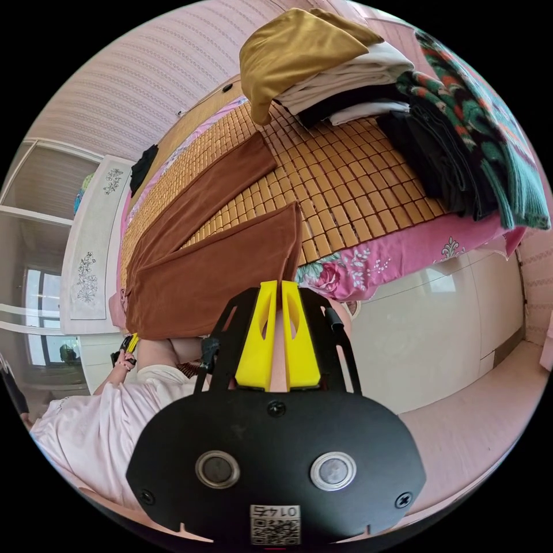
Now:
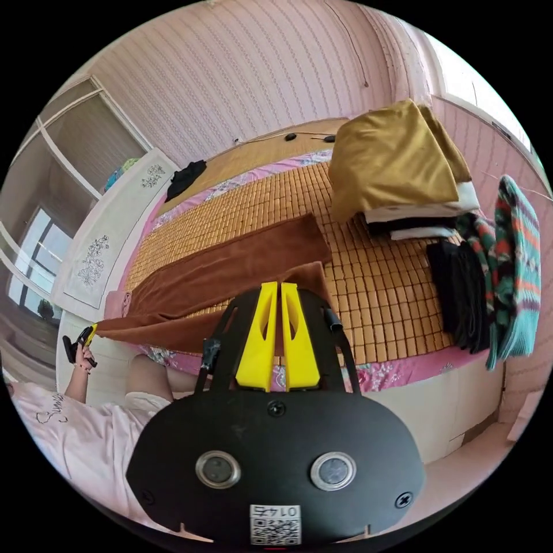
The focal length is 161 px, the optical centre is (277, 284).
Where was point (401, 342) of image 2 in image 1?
[371, 218]
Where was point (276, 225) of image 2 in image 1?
[219, 160]
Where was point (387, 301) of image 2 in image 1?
[341, 180]
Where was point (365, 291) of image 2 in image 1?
[312, 178]
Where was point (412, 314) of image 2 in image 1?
[377, 185]
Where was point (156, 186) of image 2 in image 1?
[119, 188]
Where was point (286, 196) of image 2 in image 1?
[225, 134]
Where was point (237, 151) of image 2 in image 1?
[181, 121]
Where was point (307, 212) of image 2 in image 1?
[245, 138]
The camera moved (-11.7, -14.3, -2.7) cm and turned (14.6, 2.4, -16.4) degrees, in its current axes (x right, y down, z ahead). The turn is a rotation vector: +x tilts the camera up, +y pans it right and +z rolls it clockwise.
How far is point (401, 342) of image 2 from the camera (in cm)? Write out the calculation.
Same point in image 1: (371, 218)
Lens distortion: too large to triangulate
Estimated depth ≈ 30.9 cm
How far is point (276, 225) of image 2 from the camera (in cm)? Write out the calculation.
Same point in image 1: (219, 160)
Lens distortion: too large to triangulate
Estimated depth ≈ 60.1 cm
